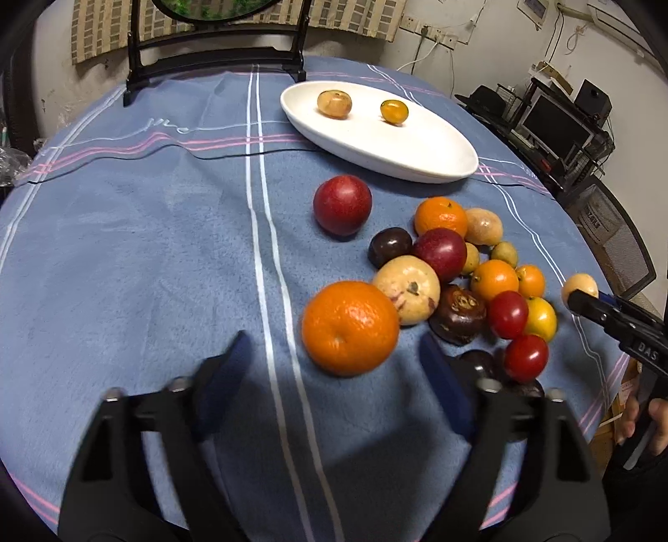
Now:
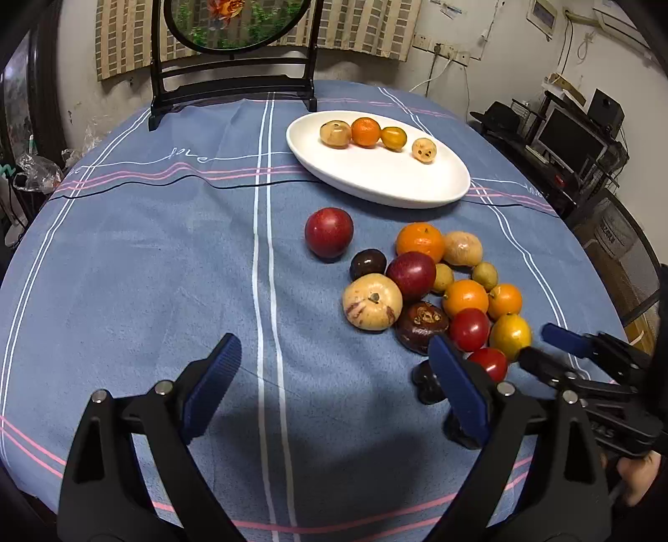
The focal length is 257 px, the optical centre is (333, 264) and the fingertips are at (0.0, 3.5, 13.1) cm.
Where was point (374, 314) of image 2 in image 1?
[416, 309]
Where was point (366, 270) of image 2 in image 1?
[391, 252]
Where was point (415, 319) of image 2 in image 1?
[453, 306]
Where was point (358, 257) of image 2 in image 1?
[379, 237]
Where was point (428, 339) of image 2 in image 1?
[470, 329]
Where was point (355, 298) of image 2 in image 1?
[393, 291]
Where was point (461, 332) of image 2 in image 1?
[502, 318]
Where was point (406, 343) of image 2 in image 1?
[443, 333]
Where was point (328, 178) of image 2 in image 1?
[333, 146]
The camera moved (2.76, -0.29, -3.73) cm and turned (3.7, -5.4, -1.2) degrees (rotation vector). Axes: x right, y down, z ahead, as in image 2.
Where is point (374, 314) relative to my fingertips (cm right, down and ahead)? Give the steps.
In image 1: (416, 309)
Lens distortion: small
Corrected for the turn = (416, 309) rotated by (-3.7, 5.4, 1.2) degrees = (444, 330)
Disparity in x = 444 - 374 = 70 px
Pixels from centre = 444 - 333 = 111 px
Depth = (focal length * move right - pixels from centre * move ahead) / disparity = (257 * 2.76 - 111 * (-3.73)) / 70 = (709.32 - (-414.03)) / 70 = 1123.35 / 70 = 16.0 cm
Right of the camera = (x - centre x) * depth / focal length = (374 - 333) * 16.0 / 257 = 2.6 cm
Down from the camera = (y - centre y) * depth / focal length = (314 - 264) * 16.0 / 257 = 3.1 cm
Offset = (right, down, depth) - fingertips = (2.6, 3.1, 16.0) - (0.0, 3.5, 13.1) = (2.6, -0.4, 2.9) cm
Would closing now pinch that exact spot? no
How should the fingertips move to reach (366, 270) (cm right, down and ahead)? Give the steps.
In image 1: (391, 252)
Lens distortion: small
Corrected for the turn = (391, 252) rotated by (-3.7, 5.4, 1.2) degrees = (417, 270)
Disparity in x = 417 - 366 = 51 px
Pixels from centre = 417 - 333 = 84 px
Depth = (focal length * move right - pixels from centre * move ahead) / disparity = (257 * 2.76 - 84 * (-3.73)) / 51 = (709.32 - (-313.32)) / 51 = 1022.64 / 51 = 20.1 cm
Right of the camera = (x - centre x) * depth / focal length = (366 - 333) * 20.1 / 257 = 2.6 cm
Down from the camera = (y - centre y) * depth / focal length = (270 - 264) * 20.1 / 257 = 0.5 cm
Offset = (right, down, depth) - fingertips = (2.6, 0.5, 20.1) - (0.0, 3.5, 13.1) = (2.6, -3.0, 7.0) cm
Would closing now pinch that exact spot? no
